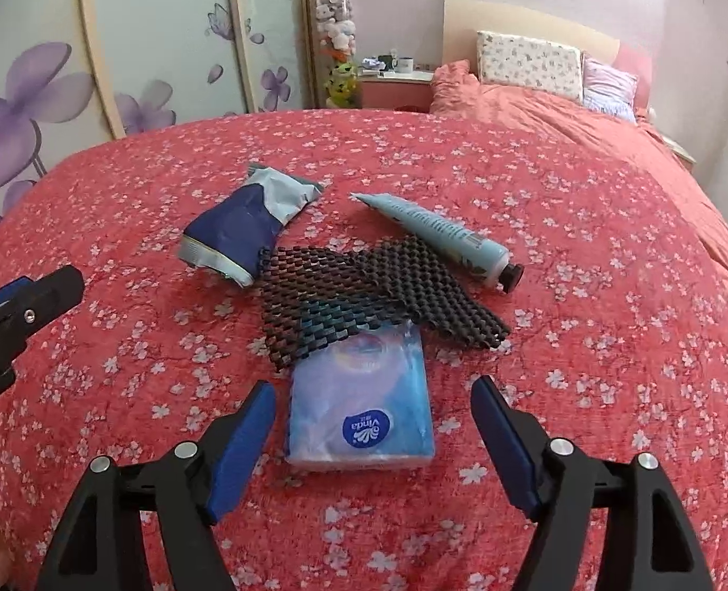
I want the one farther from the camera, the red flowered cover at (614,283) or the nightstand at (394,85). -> the nightstand
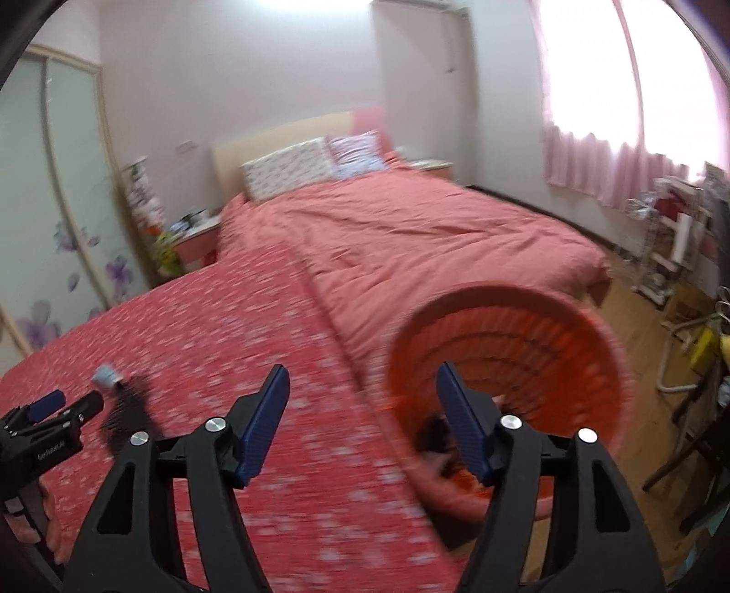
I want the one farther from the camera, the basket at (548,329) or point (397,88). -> point (397,88)
